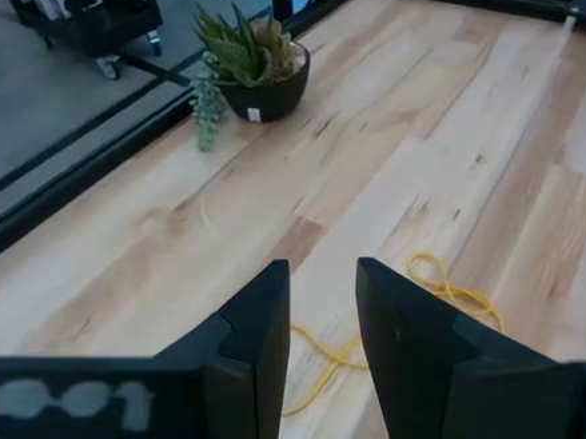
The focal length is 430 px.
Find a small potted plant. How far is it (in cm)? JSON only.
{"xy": [252, 74], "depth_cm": 41.6}
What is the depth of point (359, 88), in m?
0.506
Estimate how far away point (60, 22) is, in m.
2.316
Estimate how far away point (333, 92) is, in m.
0.506
